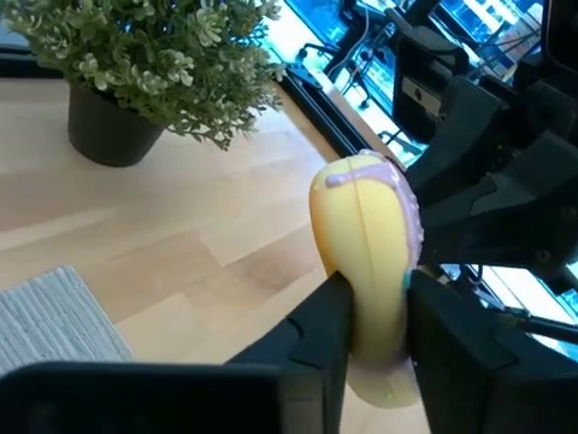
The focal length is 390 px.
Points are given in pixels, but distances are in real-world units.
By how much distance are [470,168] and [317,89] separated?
546 millimetres

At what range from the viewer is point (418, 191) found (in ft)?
0.480

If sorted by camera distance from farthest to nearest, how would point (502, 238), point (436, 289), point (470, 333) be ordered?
point (502, 238) > point (436, 289) > point (470, 333)

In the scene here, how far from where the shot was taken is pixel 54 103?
37.6 centimetres

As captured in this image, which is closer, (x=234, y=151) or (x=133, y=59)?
(x=133, y=59)

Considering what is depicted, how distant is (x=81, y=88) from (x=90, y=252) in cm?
12.2

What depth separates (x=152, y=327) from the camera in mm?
297

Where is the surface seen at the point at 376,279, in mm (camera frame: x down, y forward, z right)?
(15, 92, 21)

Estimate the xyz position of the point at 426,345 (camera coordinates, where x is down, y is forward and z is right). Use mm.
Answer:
(27, 79, 29)

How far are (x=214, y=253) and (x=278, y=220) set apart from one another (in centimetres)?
10.1

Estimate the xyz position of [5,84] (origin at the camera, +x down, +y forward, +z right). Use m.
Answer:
(-0.113, 0.359, -0.241)

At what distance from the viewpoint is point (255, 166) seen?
48.3cm

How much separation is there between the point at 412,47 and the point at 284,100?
45.1cm

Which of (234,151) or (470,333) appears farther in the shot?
(234,151)

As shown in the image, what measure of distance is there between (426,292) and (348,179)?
0.035m

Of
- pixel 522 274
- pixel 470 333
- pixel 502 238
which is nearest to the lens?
pixel 470 333

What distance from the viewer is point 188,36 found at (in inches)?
9.66

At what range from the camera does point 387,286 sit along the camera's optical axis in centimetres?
9.2

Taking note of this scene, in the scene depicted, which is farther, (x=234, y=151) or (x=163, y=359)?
(x=234, y=151)

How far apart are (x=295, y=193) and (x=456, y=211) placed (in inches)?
14.41

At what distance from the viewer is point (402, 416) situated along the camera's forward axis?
0.369 m

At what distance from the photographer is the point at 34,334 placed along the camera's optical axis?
256mm

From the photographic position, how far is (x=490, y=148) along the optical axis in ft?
0.514
